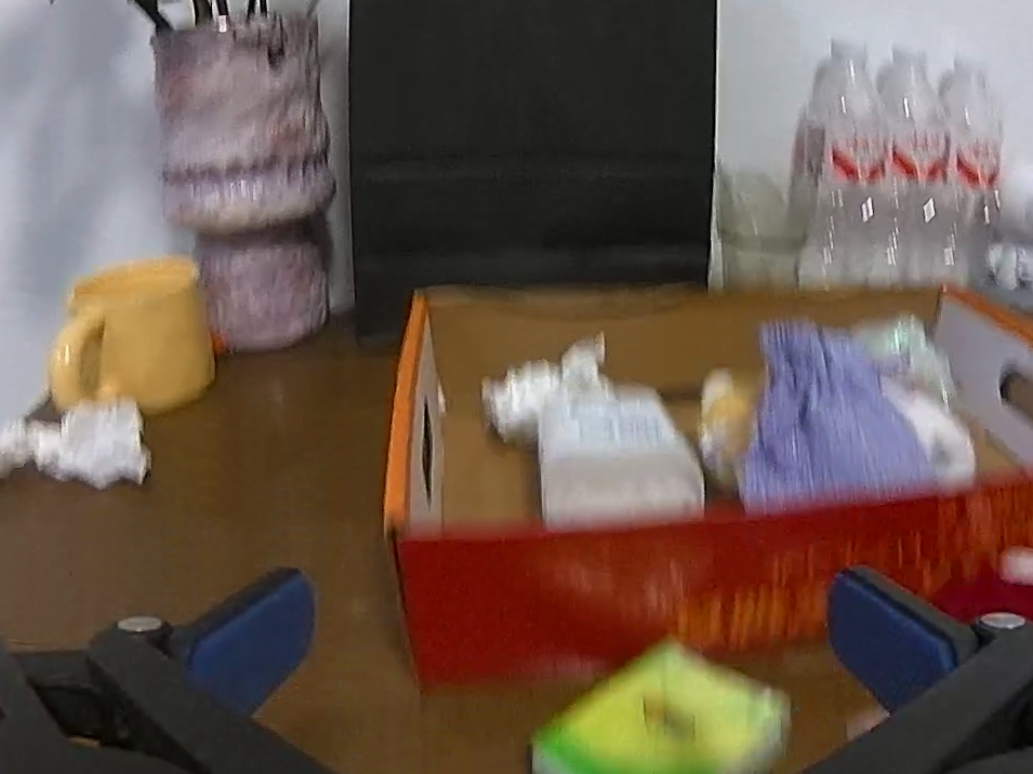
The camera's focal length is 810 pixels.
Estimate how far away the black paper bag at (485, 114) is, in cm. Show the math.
True span ≈ 24.9 cm
Edges: (349, 114), (714, 114)
Span in pixels = 714 − 349 = 365 px
Distance from the camera = focal length × true span ÷ span in pixels = 810 × 24.9 ÷ 365 = 55.3 cm
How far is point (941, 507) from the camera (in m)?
0.26
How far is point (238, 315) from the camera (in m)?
0.55
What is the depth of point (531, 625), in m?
0.25
